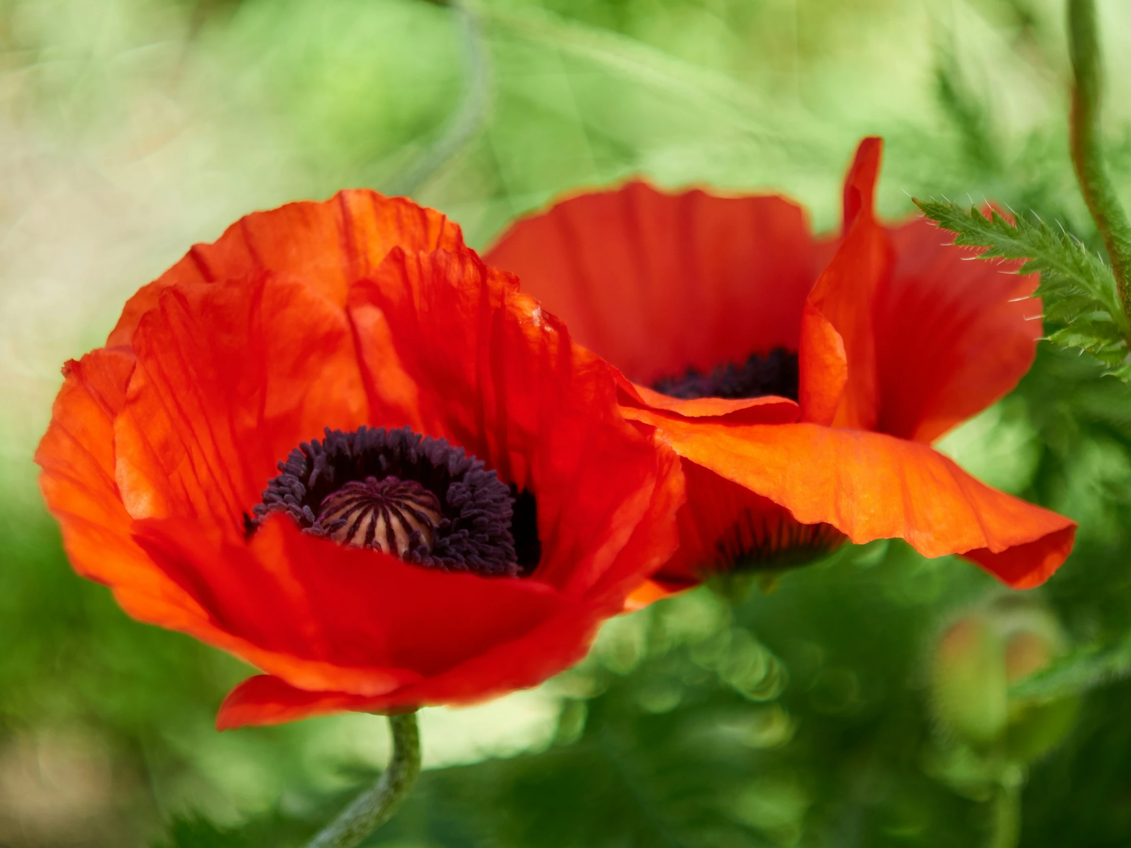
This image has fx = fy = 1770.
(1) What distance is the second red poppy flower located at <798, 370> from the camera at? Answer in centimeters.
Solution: Somewhere near 36.3cm.
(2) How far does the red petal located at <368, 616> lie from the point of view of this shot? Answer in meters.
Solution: Depth: 0.274m.
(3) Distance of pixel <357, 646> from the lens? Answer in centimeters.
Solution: The depth is 28.0cm.
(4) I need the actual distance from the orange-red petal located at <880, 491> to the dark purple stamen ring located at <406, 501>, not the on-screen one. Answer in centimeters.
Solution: Close to 9.4cm.
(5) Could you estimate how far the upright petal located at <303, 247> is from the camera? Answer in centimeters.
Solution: 33.5cm, roughly.
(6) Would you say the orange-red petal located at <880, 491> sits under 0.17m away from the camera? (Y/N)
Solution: N.
